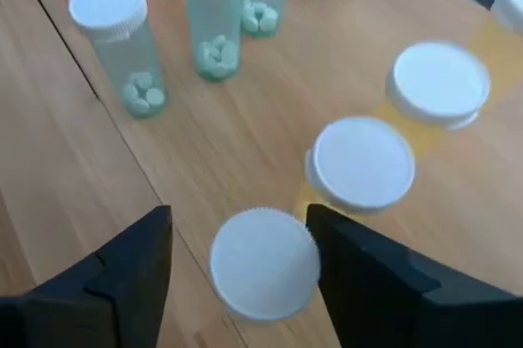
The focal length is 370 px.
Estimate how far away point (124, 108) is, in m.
0.18
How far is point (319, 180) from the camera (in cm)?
9.3
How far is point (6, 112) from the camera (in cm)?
36.2
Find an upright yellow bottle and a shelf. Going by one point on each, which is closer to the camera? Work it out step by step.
Upright yellow bottle: pixel (268, 264), depth ≈ 8.3 cm
Shelf: pixel (214, 134), depth ≈ 17.0 cm
Comparison: 8.3 < 17.0
Closer to the camera: upright yellow bottle
